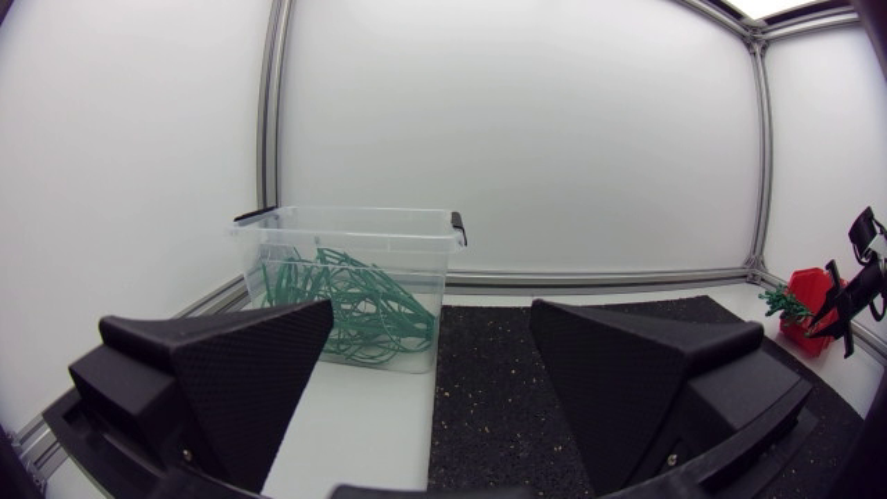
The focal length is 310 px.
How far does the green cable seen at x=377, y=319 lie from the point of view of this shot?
Around 33.2cm.
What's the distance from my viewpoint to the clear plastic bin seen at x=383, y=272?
Depth: 31.4cm.
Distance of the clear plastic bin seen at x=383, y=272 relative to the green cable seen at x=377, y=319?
Just about 5.9cm.
